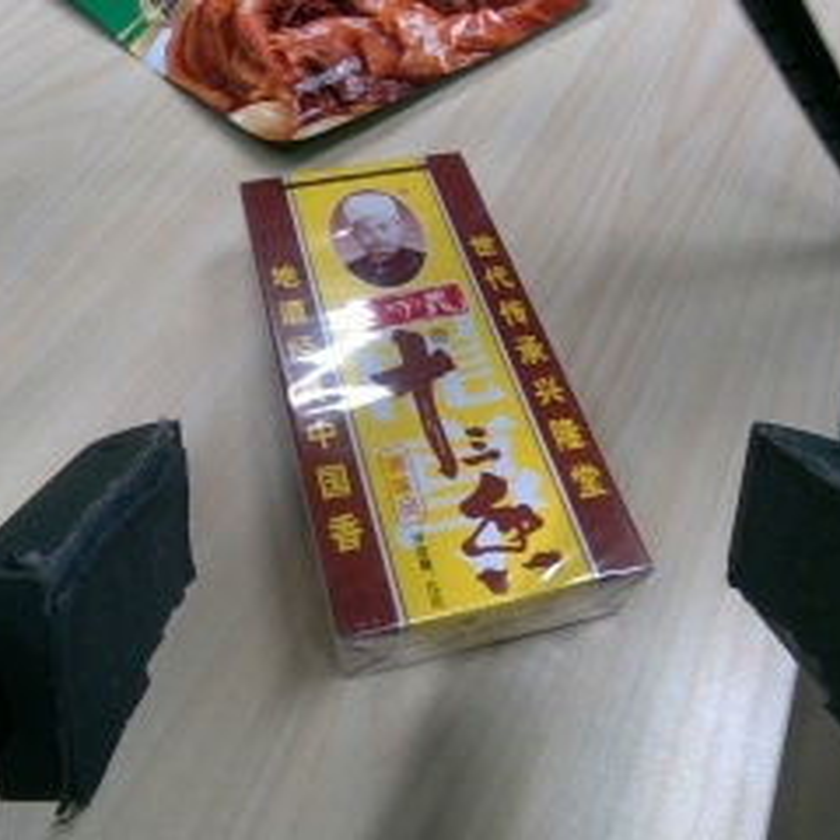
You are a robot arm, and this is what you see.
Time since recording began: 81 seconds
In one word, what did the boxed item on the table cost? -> Unknown
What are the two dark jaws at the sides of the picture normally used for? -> They are normally used for gripping and picking up objects.
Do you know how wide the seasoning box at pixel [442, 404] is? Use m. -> Looks like 0.057 m.
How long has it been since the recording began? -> It has been 81 seconds since the recording began.
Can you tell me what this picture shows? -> A yellow and maroon box with Chinese writing and an oval portrait lies on a light wood-grain table between two dark gripper jaws, with part of a food package behind it.
